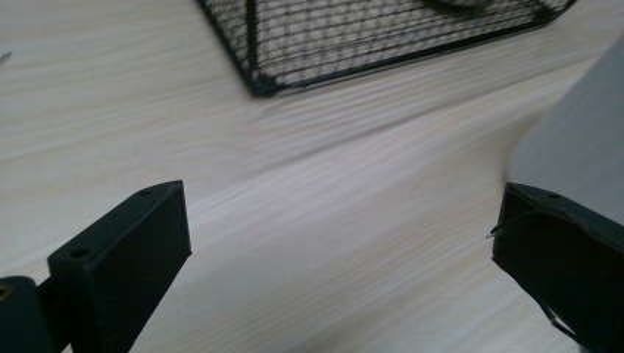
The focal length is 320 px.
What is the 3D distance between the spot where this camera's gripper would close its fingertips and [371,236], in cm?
6.6

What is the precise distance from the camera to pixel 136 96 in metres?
0.21

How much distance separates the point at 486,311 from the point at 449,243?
36mm

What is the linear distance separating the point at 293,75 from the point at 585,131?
0.574 ft

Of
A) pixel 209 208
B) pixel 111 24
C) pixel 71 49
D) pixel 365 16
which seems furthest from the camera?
pixel 365 16

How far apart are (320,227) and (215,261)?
56 mm

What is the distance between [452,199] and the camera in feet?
0.62

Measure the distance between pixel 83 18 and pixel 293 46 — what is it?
0.544 ft

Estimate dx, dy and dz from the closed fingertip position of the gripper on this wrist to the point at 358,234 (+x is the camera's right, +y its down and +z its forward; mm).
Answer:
(15, 23, 57)

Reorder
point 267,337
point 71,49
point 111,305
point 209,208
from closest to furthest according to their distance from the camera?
point 111,305 → point 267,337 → point 209,208 → point 71,49

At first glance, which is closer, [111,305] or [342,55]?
[111,305]

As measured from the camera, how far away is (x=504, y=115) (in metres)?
0.23

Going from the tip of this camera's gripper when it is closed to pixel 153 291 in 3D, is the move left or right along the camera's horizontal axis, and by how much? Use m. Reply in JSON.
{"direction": "left", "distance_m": 0.046}

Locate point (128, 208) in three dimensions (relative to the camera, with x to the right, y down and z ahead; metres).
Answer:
(-0.041, 0.007, 0.071)

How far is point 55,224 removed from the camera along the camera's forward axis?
0.16m

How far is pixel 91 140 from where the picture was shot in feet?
0.61

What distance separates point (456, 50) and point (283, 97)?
0.16m

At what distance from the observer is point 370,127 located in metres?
0.21

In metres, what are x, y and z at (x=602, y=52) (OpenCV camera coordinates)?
(0.271, -0.116, 0.297)

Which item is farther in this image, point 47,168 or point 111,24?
point 111,24

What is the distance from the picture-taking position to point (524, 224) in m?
0.08

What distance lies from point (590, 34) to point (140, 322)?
43.1cm

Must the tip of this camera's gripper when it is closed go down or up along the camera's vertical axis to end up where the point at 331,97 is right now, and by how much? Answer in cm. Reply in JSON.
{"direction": "up", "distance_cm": 6.3}

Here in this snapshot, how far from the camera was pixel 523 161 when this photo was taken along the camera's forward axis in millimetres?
199

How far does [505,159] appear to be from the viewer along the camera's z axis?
209 millimetres

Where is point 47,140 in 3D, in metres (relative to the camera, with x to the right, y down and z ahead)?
(-0.152, -0.021, 0.182)
